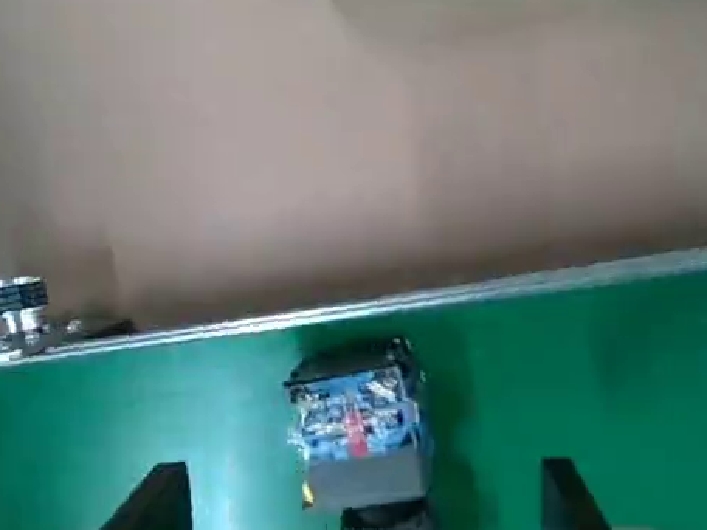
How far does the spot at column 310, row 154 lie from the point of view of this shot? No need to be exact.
258 mm
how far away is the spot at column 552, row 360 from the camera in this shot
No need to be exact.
182 mm
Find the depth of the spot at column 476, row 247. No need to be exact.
251 mm
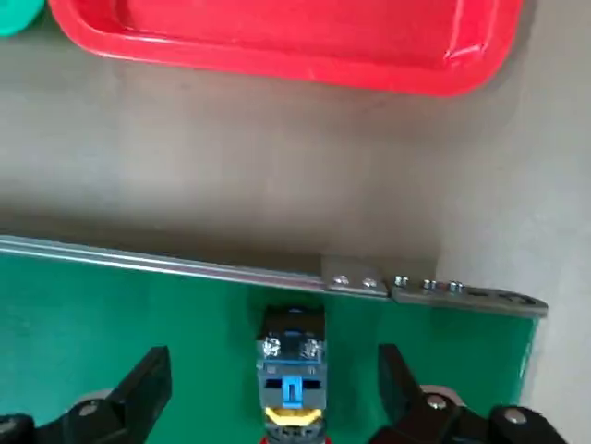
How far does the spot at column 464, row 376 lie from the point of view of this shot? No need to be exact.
186 mm
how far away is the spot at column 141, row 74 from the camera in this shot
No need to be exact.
234 mm
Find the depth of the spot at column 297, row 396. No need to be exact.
153 mm
